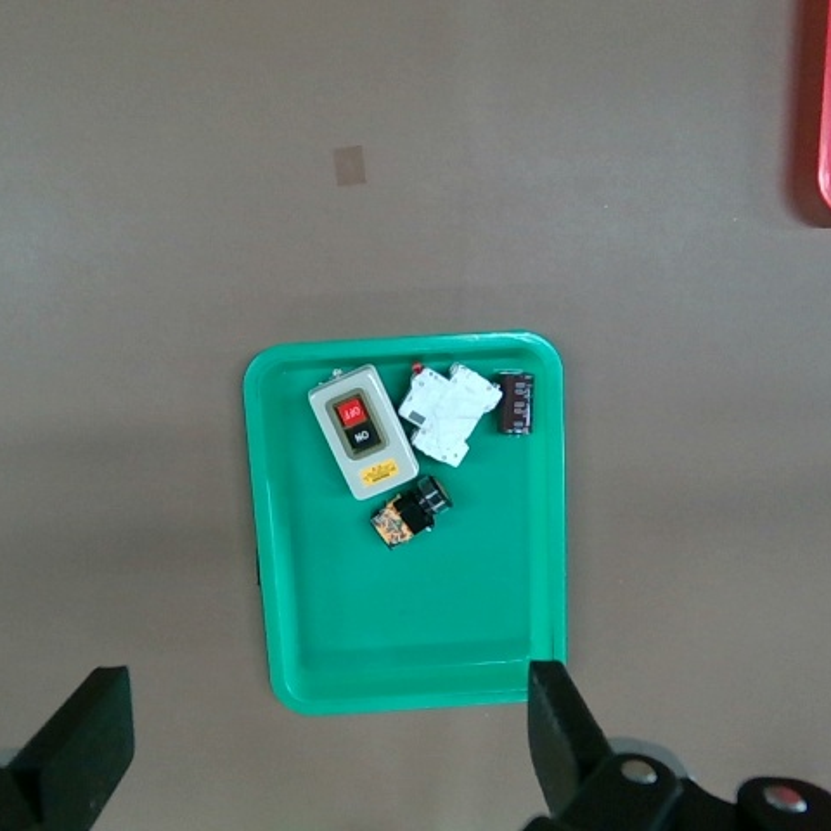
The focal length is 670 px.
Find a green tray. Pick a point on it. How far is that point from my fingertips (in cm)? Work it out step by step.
Where the fingertips would meet: at (333, 676), depth ≈ 16.4 cm
Green tray: at (433, 622), depth ≈ 61.6 cm
Forward = object depth − fingertip depth = 61.6 − 16.4 = 45.2 cm
Right of the fingertips ≈ 6.3 cm
Down from the fingertips ≈ 12.1 cm
Total distance = √(forward² + right² + down²) = √(45.2² + 6.3² + 12.1²) = 47.2 cm
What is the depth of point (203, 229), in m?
0.553
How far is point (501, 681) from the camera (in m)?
0.614
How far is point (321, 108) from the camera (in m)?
0.538
